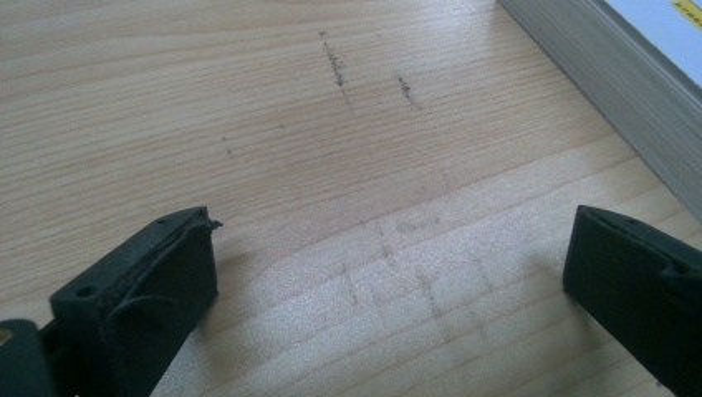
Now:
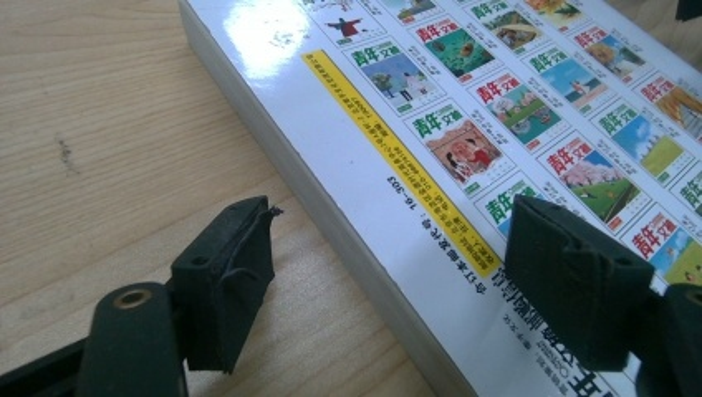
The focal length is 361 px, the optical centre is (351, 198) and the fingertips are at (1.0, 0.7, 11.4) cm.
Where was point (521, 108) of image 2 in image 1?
out of view
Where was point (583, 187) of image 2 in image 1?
out of view
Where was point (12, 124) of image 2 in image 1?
[357, 60]
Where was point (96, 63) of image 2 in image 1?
[416, 12]
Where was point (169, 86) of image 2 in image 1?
[486, 37]
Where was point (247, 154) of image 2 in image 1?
[578, 109]
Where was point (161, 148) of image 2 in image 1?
[491, 93]
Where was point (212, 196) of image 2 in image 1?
[549, 145]
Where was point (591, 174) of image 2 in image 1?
out of view
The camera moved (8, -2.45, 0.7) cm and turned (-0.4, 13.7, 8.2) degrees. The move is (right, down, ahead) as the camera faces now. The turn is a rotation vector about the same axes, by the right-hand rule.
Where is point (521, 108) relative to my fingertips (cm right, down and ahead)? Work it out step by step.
In image 1: out of view, so can't triangulate
Depth: about 13.6 cm
Right of the camera = (x - centre x) * depth / focal length = (521 - 351) * 13.6 / 361 = 6.4 cm
Down from the camera = (y - centre y) * depth / focal length = (108 - 198) * 13.6 / 361 = -3.4 cm
From the fingertips = (right, down, depth) - fingertips = (6.4, -3.4, 13.6) - (1.0, 0.7, 11.4) = (5.4, -4.1, 2.2) cm
Between the fingers? no
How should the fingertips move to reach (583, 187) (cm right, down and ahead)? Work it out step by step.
In image 1: out of view, so can't triangulate
Depth: about 10.9 cm
Right of the camera = (x - centre x) * depth / focal length = (583 - 351) * 10.9 / 361 = 7.0 cm
Down from the camera = (y - centre y) * depth / focal length = (187 - 198) * 10.9 / 361 = -0.3 cm
From the fingertips = (right, down, depth) - fingertips = (7.0, -0.3, 10.9) - (1.0, 0.7, 11.4) = (6.0, -1.0, -0.5) cm
Between the fingers? no
